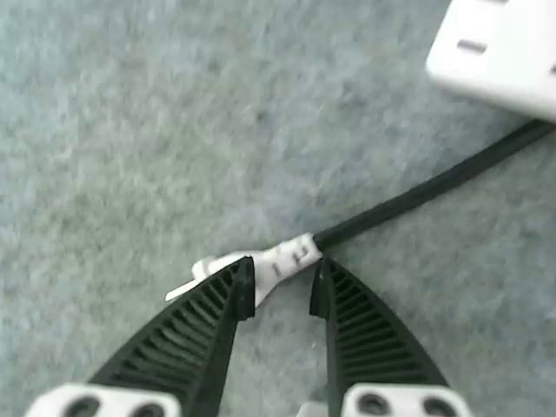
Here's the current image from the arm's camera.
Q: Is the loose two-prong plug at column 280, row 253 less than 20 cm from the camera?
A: Yes
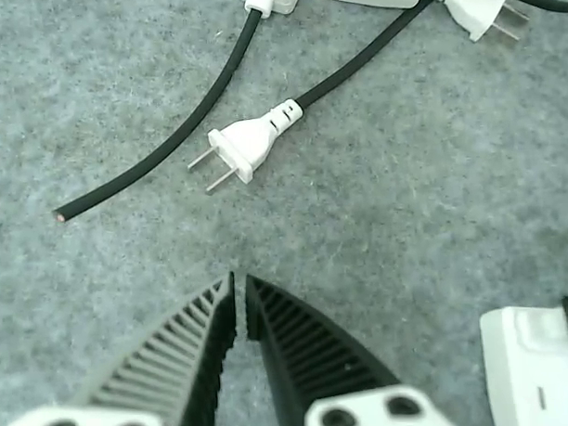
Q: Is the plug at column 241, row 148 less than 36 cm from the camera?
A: Yes
